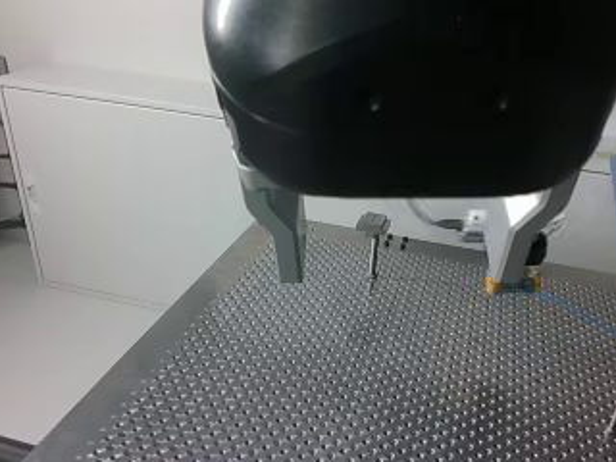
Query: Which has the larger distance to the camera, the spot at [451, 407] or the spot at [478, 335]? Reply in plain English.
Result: Farther: the spot at [478, 335]
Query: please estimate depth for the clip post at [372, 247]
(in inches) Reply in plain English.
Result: Close to 36.0 inches.
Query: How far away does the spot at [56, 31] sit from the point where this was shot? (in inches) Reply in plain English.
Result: The spot at [56, 31] sits about 75.6 inches away.
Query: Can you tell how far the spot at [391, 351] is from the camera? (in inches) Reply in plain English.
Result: Maybe 30.3 inches.
